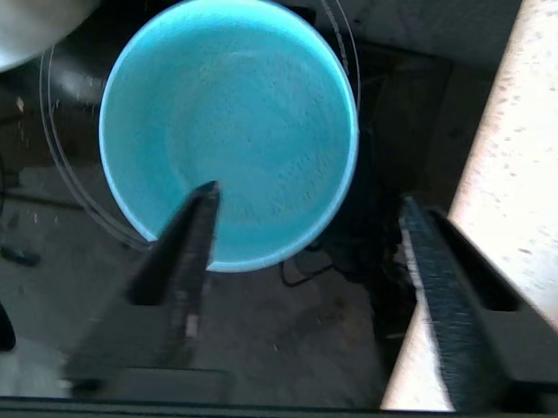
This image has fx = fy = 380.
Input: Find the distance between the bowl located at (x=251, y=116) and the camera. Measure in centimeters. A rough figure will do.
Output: 20
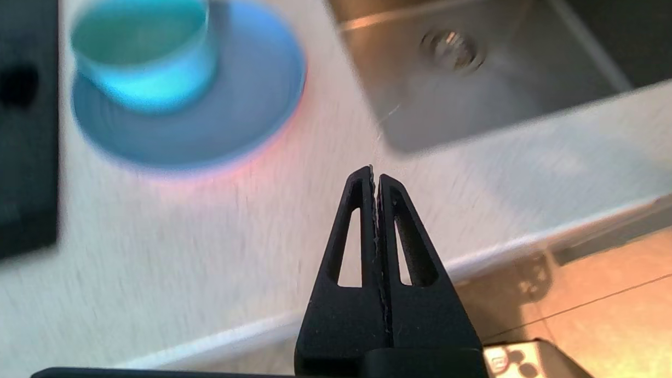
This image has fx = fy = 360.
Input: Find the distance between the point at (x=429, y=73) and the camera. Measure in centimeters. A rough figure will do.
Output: 64
